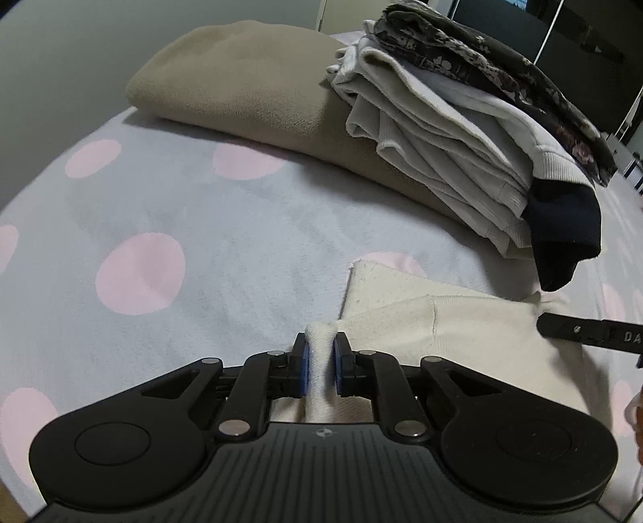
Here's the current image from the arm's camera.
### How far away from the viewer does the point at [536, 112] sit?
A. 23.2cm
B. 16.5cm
B

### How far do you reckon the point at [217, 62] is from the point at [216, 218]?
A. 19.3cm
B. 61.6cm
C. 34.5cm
A

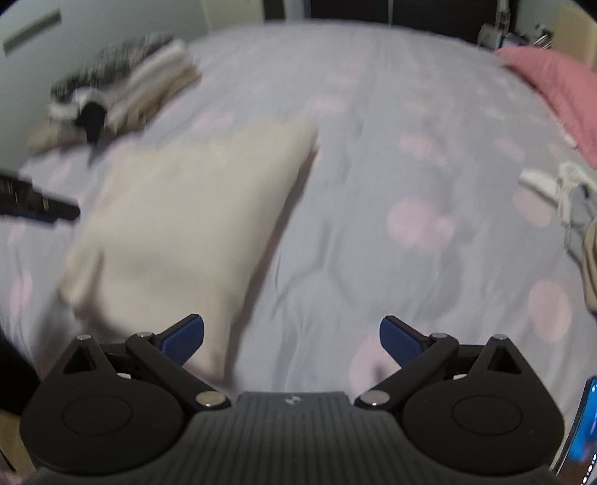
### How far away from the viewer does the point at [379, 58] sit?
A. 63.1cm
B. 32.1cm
A

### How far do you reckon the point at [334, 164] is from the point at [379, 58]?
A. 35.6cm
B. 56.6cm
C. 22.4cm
B

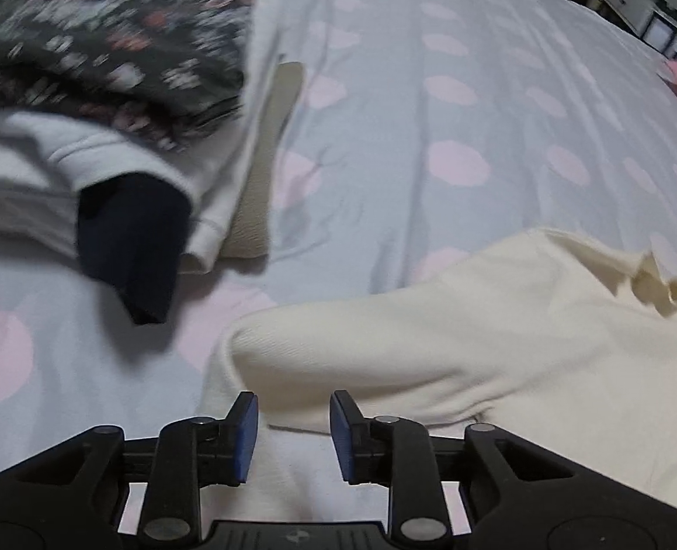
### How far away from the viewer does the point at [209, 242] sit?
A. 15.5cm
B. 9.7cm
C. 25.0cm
C

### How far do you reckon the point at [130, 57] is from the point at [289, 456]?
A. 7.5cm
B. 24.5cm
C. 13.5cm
B

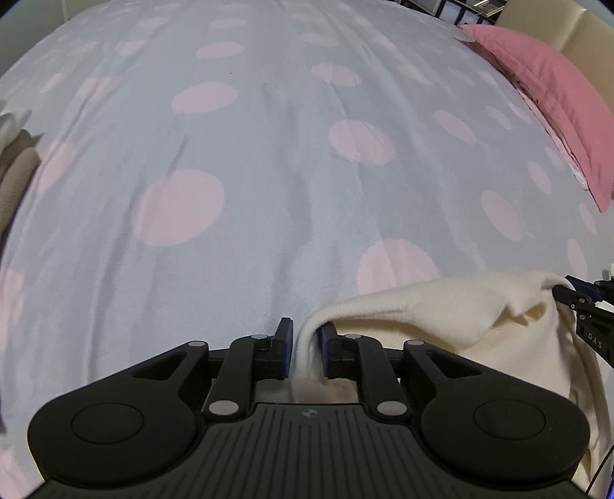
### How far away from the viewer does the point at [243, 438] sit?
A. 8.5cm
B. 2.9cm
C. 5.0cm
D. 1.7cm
C

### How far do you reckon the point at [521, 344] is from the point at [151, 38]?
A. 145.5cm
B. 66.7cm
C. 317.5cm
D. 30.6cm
B

